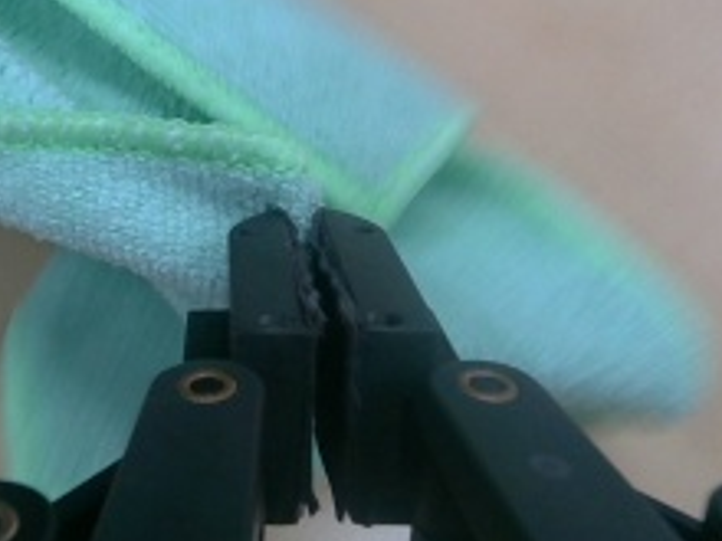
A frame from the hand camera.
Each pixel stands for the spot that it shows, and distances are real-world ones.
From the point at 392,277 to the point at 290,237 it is 1.8 cm.
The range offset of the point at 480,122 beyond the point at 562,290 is 3.0 cm.
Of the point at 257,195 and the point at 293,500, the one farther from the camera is the point at 257,195.
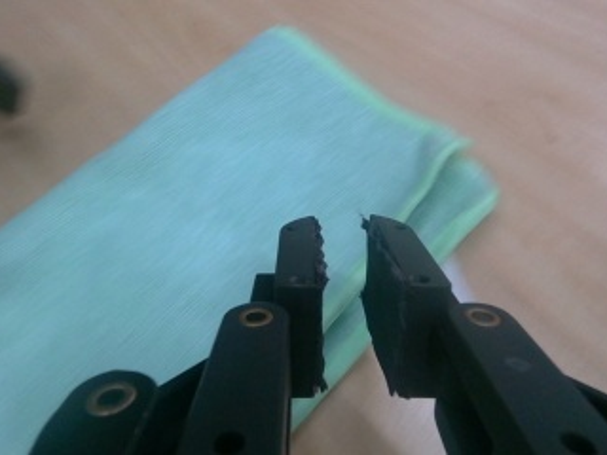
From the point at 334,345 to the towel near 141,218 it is 9.2 cm.
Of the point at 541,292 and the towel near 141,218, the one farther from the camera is the towel near 141,218.
